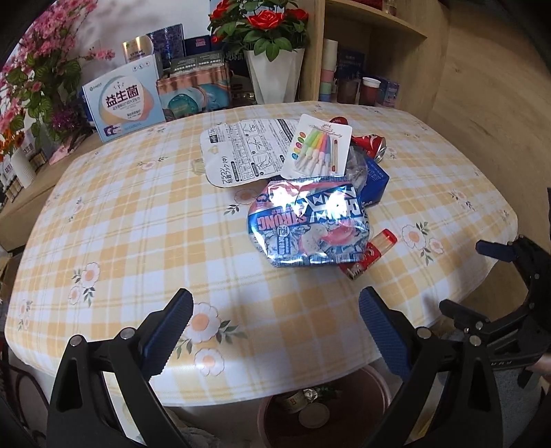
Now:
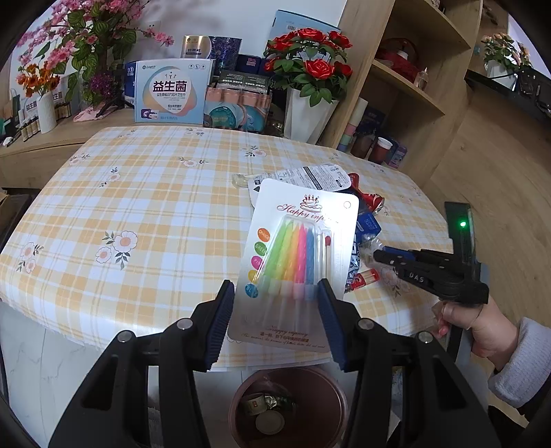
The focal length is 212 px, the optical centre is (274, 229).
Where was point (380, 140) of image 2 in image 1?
[365, 80]
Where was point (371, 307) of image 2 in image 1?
[396, 289]
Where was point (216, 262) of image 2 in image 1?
[178, 274]
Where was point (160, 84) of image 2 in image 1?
[112, 98]
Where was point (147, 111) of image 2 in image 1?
[110, 128]
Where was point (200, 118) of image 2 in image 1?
[162, 115]
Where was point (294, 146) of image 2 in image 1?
[268, 109]
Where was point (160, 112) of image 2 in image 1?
[122, 124]
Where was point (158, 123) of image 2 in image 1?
[123, 135]
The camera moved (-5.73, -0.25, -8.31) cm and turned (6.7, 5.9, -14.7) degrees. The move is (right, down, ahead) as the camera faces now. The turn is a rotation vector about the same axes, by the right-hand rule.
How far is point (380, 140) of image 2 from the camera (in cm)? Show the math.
Same point in image 1: (365, 80)
Lens distortion: too large to triangulate
Depth ≈ 71.8 cm
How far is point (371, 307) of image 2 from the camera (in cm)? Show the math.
Same point in image 1: (396, 289)
Lens distortion: too large to triangulate
Depth ≈ 27.6 cm
